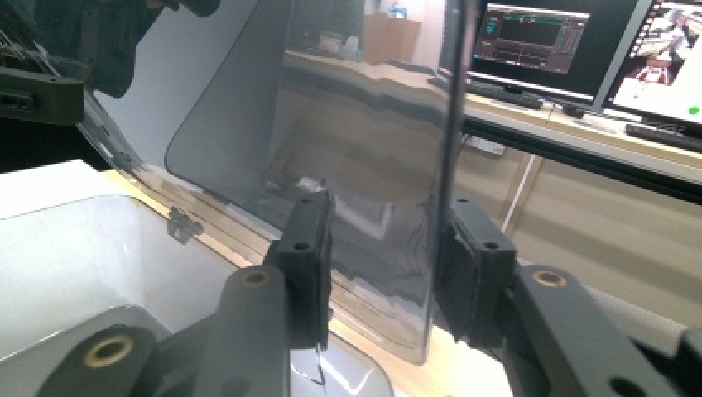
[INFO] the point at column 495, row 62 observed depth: 57.3 inches.
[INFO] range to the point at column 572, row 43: 50.8 inches.
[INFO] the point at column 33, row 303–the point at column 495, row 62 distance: 62.5 inches.
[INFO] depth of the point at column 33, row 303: 9.1 inches.
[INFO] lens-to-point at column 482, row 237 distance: 2.9 inches.
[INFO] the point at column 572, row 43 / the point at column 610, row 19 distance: 4.8 inches.
